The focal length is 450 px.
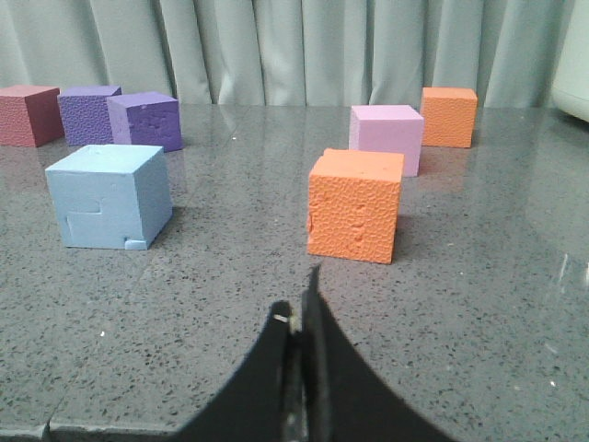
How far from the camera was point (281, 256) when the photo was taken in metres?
0.318

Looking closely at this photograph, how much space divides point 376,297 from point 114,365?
0.148 m

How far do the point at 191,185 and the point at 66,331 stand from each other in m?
0.213

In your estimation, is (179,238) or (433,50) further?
(433,50)

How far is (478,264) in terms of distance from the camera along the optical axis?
308 millimetres

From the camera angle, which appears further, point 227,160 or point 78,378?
point 227,160

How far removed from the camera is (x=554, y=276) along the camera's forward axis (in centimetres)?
29.5

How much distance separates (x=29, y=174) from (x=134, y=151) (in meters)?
0.189

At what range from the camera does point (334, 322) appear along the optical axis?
0.099 meters

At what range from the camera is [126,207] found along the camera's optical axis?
1.031ft

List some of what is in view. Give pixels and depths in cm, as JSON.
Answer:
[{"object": "orange cube", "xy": [355, 206], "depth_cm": 29.6}]

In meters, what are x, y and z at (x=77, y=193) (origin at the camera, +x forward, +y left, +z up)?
(0.313, 0.146, 0.011)

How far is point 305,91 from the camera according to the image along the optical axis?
759 millimetres

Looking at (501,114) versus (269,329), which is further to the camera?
(501,114)

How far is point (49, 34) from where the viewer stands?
28.94 inches

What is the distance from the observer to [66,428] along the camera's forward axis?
0.634 ft

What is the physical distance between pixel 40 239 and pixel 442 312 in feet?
0.945

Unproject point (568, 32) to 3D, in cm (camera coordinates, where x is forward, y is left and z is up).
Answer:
(60.7, -36.8, 23.6)
